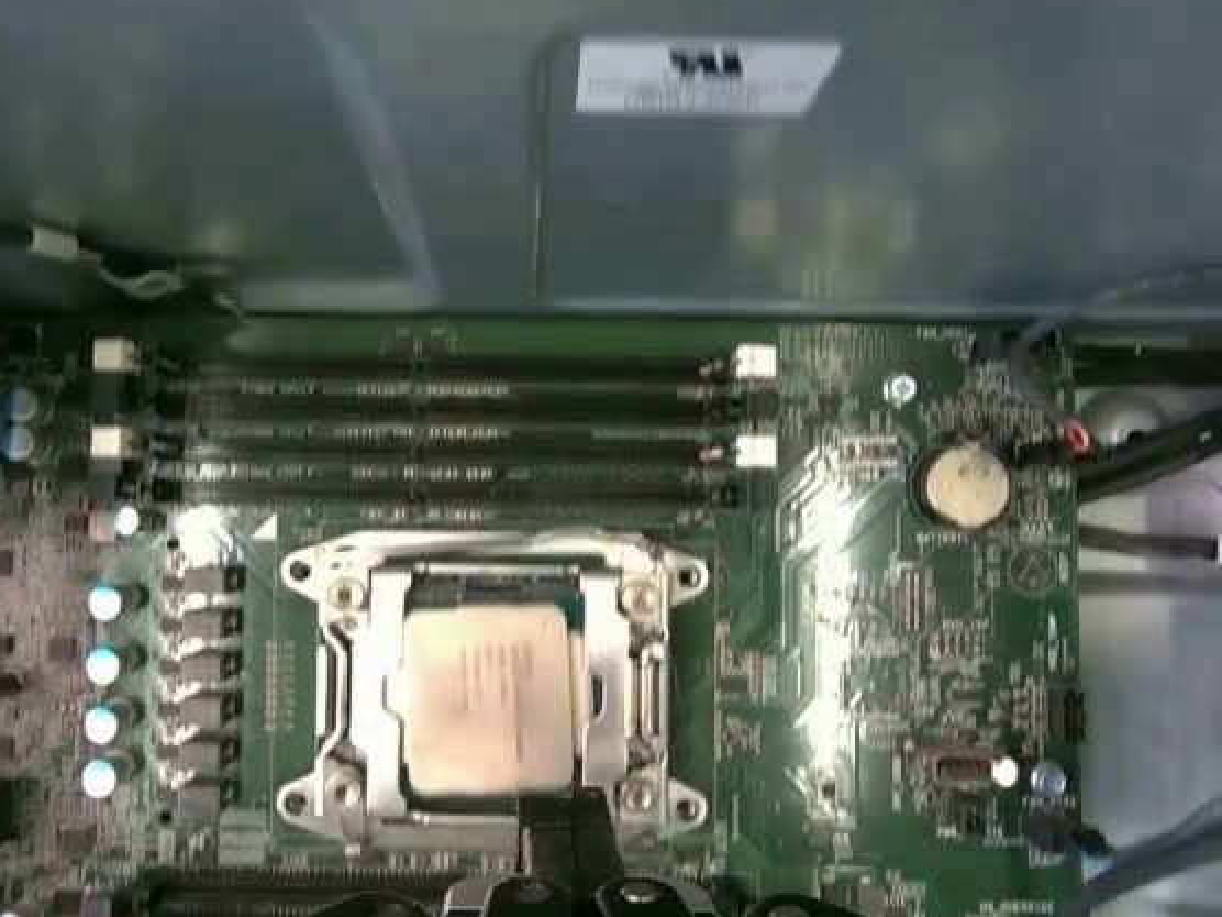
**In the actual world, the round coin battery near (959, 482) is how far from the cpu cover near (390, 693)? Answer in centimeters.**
14.4 centimeters.

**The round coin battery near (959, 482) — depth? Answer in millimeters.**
207 millimeters.

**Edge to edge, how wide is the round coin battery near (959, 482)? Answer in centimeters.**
2.3 centimeters.

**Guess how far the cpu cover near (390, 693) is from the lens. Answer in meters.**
0.204 meters.

